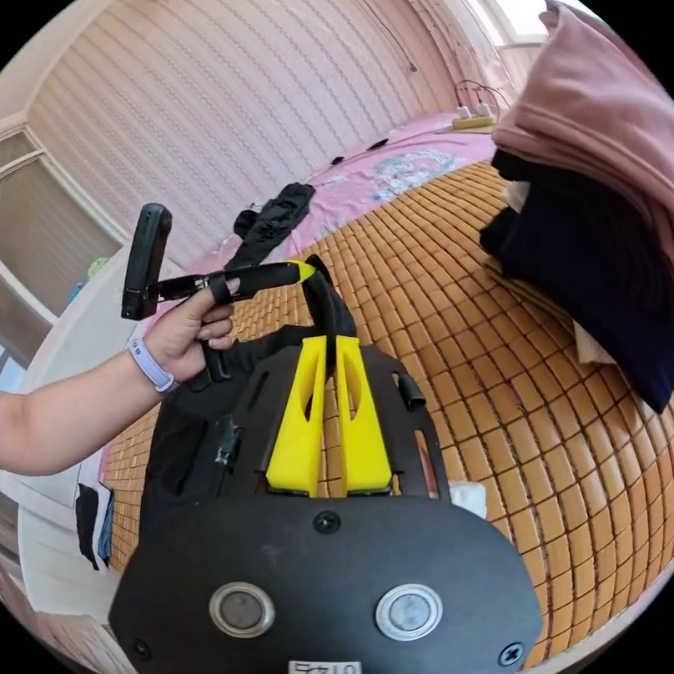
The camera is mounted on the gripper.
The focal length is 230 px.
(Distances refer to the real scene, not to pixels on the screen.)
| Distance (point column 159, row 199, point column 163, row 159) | 29 centimetres |
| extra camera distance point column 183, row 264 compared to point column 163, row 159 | 59 centimetres |
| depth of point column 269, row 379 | 9 centimetres |
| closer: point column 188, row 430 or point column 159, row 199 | point column 188, row 430 |
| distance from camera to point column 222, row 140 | 105 centimetres |
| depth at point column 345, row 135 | 116 centimetres |
